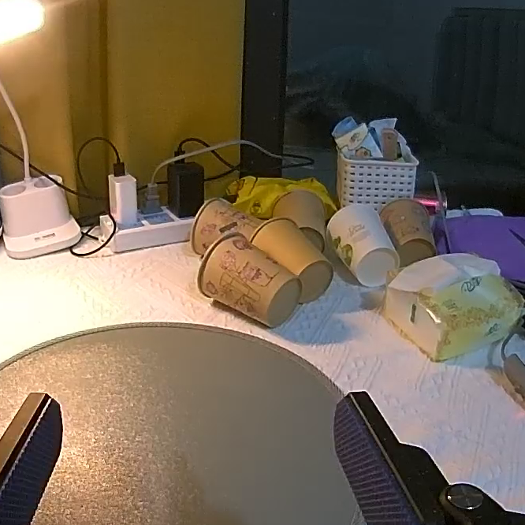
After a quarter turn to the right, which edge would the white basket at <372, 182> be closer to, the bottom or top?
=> bottom
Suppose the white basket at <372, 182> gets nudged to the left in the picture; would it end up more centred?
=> yes
